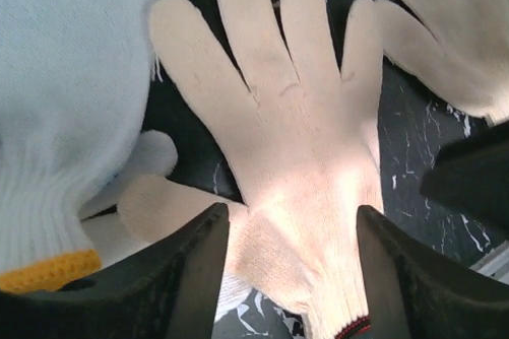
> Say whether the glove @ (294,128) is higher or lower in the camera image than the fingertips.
In the camera image, the glove @ (294,128) appears higher than the fingertips.
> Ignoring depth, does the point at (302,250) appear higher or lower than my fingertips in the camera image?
The point at (302,250) is lower in the camera image.
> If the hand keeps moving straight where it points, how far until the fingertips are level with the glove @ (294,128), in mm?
Close to 67 mm.
